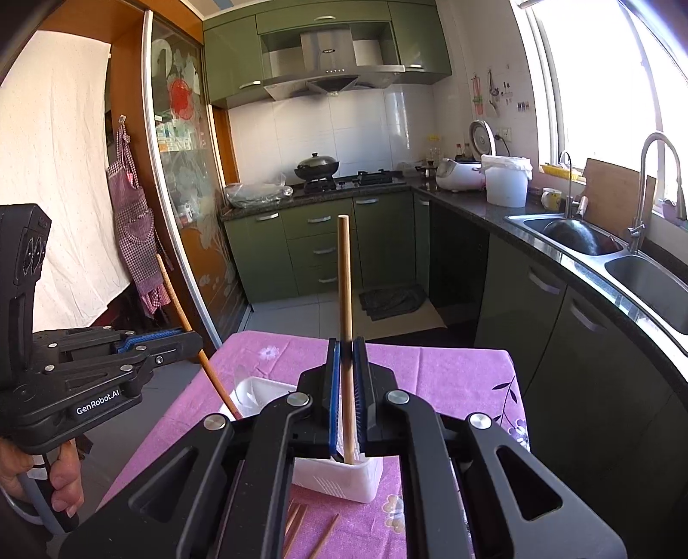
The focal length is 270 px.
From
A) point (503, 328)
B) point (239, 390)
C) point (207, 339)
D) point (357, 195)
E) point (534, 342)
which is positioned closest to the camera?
point (239, 390)

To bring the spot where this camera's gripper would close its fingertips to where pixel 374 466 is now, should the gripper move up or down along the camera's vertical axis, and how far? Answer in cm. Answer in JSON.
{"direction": "down", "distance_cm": 11.5}

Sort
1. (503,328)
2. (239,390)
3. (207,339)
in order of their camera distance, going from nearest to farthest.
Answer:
(239,390), (503,328), (207,339)

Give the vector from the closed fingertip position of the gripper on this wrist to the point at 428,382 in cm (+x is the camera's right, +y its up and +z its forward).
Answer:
(13.8, -12.3, 26.1)

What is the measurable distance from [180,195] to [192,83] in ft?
2.768

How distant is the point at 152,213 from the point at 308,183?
109.0 centimetres

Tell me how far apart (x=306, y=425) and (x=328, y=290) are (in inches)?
73.71

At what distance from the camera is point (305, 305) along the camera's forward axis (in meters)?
1.987

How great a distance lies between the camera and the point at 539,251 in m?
0.565

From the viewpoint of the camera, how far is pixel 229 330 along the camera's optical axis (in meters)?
1.589

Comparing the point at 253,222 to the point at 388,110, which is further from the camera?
the point at 388,110

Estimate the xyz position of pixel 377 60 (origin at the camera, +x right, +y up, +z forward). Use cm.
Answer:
(29.2, 183.6, 158.6)

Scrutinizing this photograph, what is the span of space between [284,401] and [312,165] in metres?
1.779

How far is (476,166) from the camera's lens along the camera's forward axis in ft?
3.778

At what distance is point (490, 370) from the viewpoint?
38.2 cm

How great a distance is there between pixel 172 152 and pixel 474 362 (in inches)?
60.65

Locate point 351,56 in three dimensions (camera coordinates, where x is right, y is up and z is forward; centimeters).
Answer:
(7.0, 157.1, 133.3)

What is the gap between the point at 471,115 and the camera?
54.68 inches

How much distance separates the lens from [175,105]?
3.301 ft

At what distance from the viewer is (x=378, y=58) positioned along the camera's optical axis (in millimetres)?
1578

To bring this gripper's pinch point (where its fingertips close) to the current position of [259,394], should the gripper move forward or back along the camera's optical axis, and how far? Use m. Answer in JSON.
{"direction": "forward", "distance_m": 0.110}

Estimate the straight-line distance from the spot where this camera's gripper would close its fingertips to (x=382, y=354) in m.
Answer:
0.357

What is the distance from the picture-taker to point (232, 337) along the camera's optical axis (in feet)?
1.863

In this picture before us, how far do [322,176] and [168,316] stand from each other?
1362mm

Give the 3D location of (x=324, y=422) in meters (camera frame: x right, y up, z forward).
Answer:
(-0.005, -0.042, 0.072)

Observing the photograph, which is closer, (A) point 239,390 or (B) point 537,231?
(A) point 239,390

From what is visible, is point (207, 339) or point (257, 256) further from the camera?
point (257, 256)
